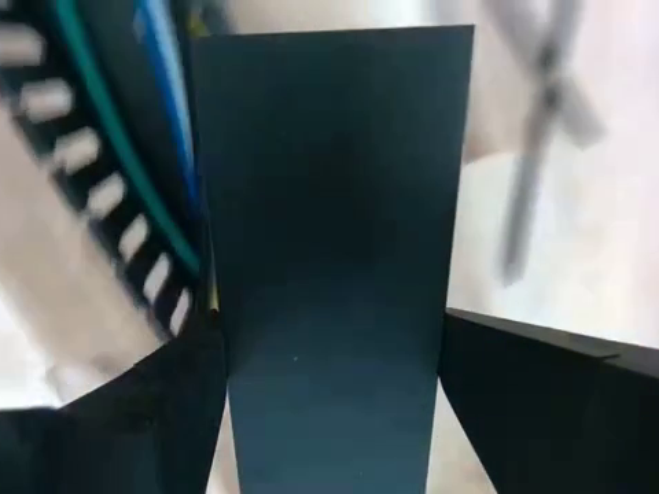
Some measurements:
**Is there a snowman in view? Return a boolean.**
False

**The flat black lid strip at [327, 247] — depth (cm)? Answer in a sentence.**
The image puts the flat black lid strip at [327, 247] at a depth of 8.6 centimeters.

